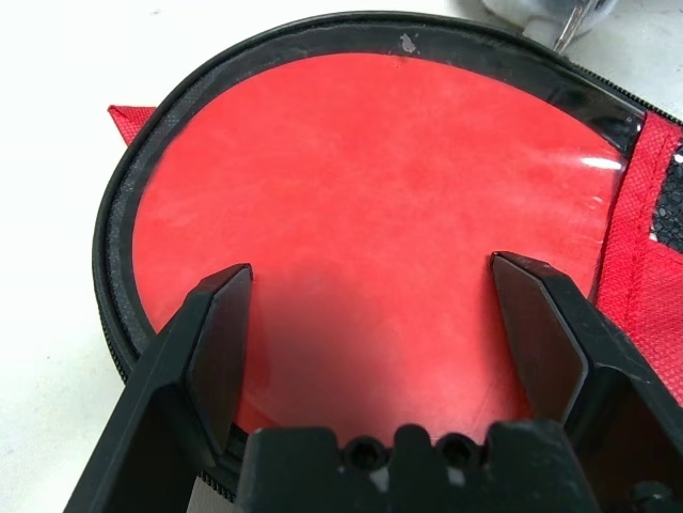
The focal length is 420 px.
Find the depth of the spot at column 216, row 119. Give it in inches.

5.2

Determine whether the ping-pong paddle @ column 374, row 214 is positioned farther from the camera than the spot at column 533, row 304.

Yes.

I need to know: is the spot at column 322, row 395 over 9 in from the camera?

No.

